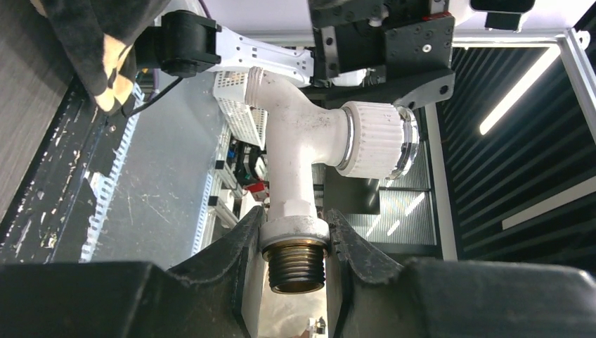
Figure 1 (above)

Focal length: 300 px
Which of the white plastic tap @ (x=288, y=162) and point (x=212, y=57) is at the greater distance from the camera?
point (x=212, y=57)
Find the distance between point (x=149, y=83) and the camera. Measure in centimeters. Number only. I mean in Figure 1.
55.7
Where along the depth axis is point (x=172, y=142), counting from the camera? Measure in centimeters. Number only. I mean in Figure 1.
64.7
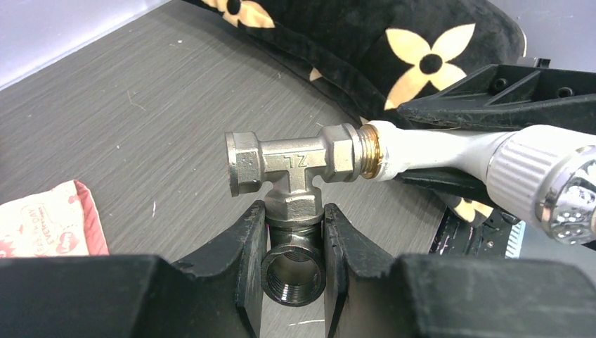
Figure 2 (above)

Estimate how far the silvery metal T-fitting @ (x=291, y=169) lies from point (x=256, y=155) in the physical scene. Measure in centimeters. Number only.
1.6
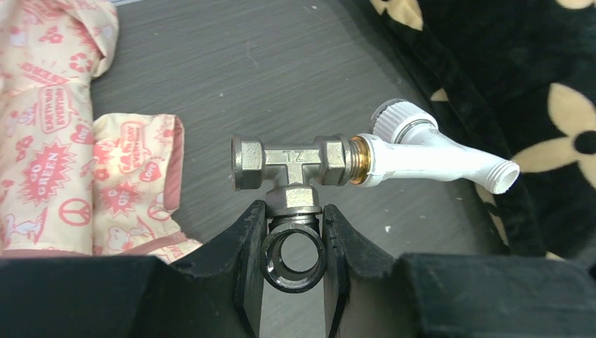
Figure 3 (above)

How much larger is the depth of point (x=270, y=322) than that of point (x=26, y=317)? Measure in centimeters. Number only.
34.3
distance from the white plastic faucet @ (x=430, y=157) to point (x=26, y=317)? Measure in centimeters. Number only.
16.2
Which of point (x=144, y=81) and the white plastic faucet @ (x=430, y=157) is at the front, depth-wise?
white plastic faucet @ (x=430, y=157)
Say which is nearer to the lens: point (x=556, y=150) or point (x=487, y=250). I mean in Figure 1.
point (x=556, y=150)
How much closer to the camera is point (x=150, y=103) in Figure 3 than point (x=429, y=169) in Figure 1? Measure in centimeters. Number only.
398.9
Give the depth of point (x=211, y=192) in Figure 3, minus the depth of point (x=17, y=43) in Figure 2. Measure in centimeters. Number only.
-7.3
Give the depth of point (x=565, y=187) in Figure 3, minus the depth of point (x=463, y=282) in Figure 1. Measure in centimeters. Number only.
34.9
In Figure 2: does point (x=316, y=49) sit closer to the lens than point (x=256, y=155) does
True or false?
False
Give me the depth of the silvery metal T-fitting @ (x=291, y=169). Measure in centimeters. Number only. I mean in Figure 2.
12.2
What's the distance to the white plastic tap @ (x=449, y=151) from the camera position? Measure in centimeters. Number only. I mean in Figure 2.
13.7
